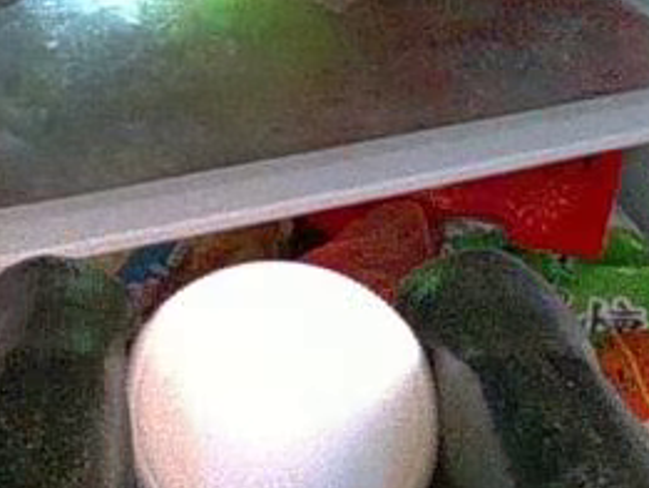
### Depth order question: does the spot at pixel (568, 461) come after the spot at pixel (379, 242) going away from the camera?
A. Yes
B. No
B

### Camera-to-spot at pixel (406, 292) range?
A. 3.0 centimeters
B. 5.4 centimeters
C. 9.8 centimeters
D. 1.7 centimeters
C

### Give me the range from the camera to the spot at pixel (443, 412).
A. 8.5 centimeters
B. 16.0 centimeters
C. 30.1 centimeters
A

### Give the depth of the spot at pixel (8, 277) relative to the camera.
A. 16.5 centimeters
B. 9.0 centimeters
B

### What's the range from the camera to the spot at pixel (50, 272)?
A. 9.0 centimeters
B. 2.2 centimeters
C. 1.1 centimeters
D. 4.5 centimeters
A

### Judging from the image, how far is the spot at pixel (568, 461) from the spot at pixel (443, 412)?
1.7 centimeters.

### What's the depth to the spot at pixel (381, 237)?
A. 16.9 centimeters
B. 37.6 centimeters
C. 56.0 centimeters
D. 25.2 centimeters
C

